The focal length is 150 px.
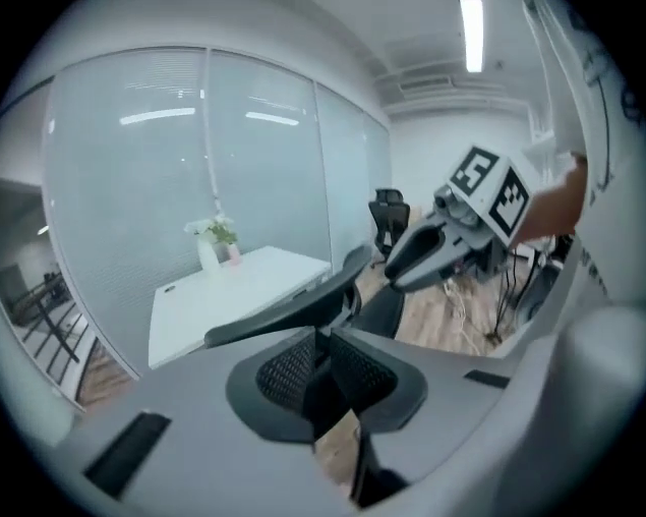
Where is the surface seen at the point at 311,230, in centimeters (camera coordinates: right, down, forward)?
(-10.3, -25.8, 139.4)

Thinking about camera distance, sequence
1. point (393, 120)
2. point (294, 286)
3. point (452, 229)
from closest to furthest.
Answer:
point (452, 229)
point (294, 286)
point (393, 120)

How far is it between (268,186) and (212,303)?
847 millimetres

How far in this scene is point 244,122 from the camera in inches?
28.83

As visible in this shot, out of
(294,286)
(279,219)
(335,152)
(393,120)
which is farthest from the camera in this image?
(393,120)

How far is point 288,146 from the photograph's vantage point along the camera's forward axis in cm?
101.1

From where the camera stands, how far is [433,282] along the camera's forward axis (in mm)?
154

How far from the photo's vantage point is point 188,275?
0.734 metres

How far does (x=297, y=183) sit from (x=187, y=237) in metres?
0.877

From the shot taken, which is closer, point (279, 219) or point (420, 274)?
point (420, 274)

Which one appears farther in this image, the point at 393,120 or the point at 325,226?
the point at 393,120

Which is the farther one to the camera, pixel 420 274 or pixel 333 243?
pixel 333 243

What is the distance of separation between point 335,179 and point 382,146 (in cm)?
151.4

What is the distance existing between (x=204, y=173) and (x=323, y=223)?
3.462 feet

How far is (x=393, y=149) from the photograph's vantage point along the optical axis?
240.8 centimetres

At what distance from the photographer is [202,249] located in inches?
25.68

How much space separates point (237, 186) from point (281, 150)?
442 millimetres

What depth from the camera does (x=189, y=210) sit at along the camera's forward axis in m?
0.678

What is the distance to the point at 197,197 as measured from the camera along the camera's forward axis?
2.278ft

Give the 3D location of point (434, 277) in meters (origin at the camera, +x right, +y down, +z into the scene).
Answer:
(0.125, 0.021, 0.149)

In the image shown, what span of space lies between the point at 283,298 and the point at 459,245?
52.4cm

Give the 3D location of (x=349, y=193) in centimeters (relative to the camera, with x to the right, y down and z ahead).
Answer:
(30.8, -75.4, 169.1)

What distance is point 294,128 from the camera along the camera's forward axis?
997 millimetres
